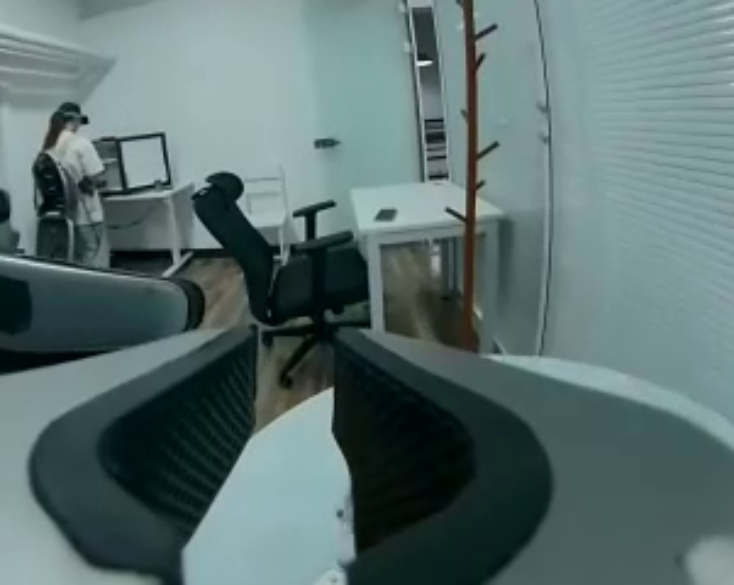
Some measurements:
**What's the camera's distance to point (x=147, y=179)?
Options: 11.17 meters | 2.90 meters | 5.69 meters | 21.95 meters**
2.90 meters

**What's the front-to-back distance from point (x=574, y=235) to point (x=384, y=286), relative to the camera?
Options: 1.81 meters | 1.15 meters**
1.81 meters

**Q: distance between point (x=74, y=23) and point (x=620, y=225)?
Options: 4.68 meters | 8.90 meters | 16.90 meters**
4.68 meters

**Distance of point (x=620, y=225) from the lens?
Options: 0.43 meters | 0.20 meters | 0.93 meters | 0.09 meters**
0.93 meters

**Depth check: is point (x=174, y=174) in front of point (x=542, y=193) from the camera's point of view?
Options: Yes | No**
No

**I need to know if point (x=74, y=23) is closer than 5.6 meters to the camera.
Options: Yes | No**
Yes

